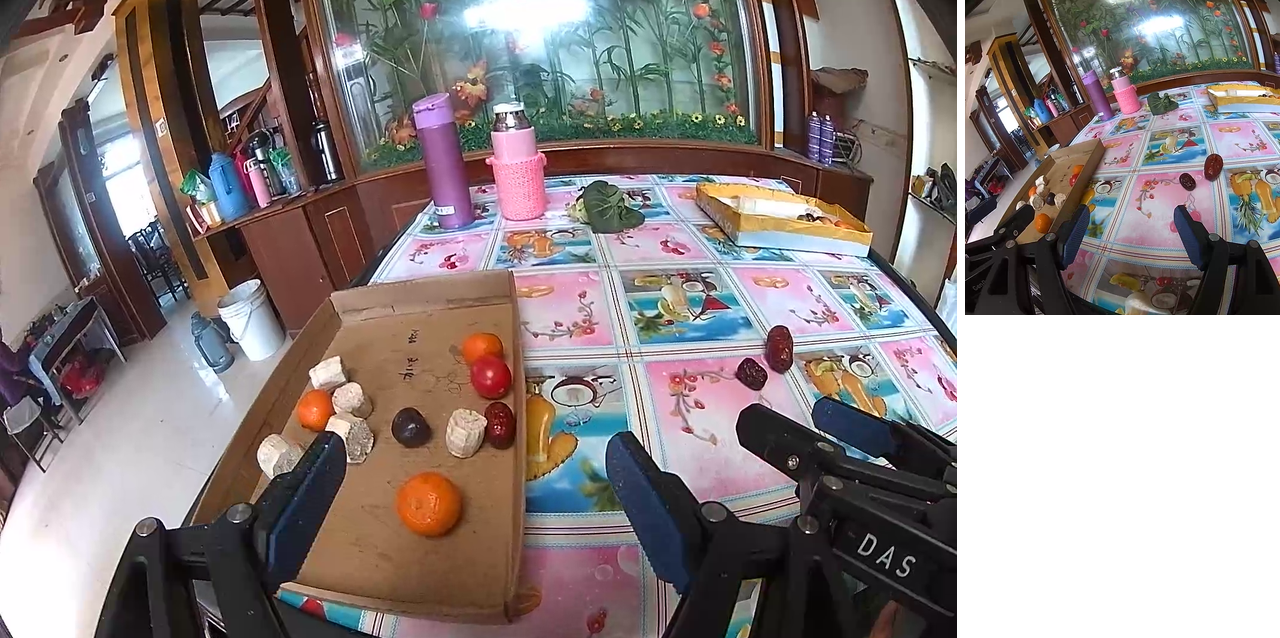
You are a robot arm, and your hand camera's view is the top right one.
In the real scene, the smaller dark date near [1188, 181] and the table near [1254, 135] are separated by 19.9 cm, point to point.
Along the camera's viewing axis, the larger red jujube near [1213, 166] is 18.0 cm out.
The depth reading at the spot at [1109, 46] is 115.8 cm.
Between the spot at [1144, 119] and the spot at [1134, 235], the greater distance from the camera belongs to the spot at [1144, 119].
